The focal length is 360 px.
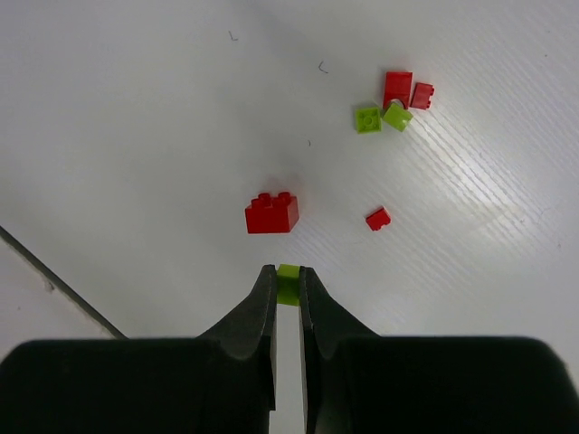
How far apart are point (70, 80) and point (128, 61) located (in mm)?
58

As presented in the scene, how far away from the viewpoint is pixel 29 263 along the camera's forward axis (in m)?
0.354

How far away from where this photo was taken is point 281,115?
0.258 metres

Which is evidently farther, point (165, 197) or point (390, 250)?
point (165, 197)

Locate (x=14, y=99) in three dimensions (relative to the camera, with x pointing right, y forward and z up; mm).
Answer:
(-241, 302, 104)

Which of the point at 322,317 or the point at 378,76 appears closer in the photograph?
the point at 322,317

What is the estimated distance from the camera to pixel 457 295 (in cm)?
27.2

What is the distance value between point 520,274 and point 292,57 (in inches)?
8.85

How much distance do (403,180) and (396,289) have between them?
0.088 m

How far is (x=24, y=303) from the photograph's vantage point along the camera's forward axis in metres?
0.369

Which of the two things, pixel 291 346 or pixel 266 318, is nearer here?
pixel 266 318

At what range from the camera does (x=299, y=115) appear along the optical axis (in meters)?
0.255

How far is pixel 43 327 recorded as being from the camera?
37.5 cm

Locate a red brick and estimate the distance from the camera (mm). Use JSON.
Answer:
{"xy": [271, 213], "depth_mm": 251}

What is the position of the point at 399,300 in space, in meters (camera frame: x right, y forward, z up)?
(0.082, 0.283, -0.063)

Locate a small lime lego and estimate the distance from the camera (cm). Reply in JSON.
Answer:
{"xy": [288, 280], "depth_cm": 14.0}

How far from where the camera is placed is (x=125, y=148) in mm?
294

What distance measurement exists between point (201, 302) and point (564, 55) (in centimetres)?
32.4

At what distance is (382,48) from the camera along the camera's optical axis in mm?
230
